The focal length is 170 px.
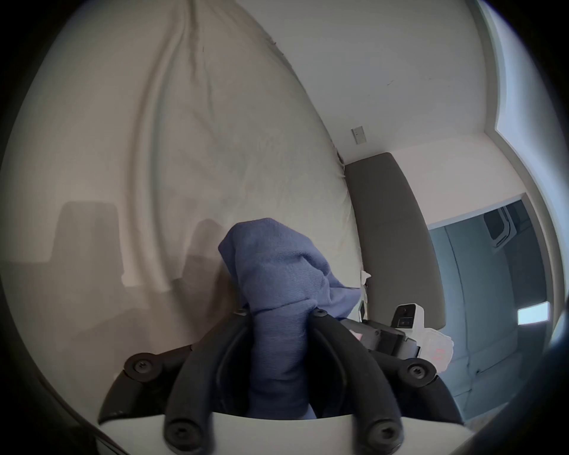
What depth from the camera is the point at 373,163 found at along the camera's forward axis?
1346 millimetres

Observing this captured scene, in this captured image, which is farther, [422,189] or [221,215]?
[422,189]

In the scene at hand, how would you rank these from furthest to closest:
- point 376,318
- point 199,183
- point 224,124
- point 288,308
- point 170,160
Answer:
point 376,318, point 224,124, point 199,183, point 170,160, point 288,308

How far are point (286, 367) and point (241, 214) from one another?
141 mm

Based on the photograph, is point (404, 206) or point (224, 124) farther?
point (404, 206)

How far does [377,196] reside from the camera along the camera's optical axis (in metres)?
1.186

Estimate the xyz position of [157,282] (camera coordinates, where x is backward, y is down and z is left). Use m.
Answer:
(-0.085, 0.035, 0.082)

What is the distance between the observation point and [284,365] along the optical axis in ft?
0.218

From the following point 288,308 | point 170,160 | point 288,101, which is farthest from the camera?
point 288,101

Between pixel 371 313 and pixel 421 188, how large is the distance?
1.037 m

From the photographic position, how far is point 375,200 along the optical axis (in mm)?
1183

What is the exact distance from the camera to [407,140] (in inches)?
46.56

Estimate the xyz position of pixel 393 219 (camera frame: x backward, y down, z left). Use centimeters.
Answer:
(-103.9, -6.6, -76.7)

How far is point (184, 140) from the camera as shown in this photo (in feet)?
0.384

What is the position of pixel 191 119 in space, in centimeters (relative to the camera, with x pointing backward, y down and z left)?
(-12.4, -10.6, 9.0)

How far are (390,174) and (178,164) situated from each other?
1521mm

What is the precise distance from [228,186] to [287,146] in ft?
0.743

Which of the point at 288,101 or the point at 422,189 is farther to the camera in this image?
the point at 422,189

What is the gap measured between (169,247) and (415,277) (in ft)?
3.760

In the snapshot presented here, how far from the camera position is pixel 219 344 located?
0.192 feet

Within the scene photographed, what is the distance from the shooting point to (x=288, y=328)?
0.077 meters

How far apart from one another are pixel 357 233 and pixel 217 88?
3.733 ft

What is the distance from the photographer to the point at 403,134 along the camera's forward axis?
1145mm
